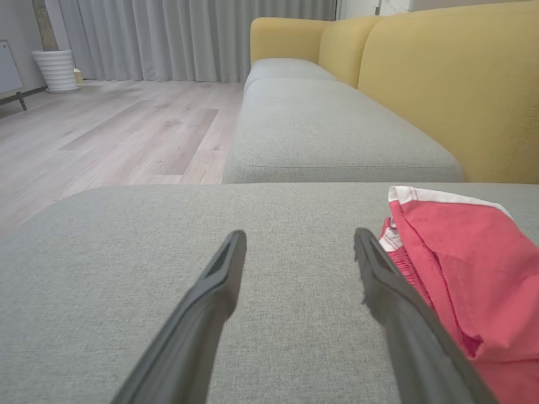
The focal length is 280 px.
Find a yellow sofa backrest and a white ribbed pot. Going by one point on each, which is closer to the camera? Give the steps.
Yellow sofa backrest: pixel (521, 79), depth: about 53.4 cm
White ribbed pot: pixel (54, 60), depth: about 247.7 cm
Comparison: 53.4 < 247.7
Closer: yellow sofa backrest
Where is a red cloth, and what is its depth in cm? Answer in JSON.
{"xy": [519, 323], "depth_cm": 16.8}
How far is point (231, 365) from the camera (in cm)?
18.4
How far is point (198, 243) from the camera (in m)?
0.285
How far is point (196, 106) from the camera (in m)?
2.321
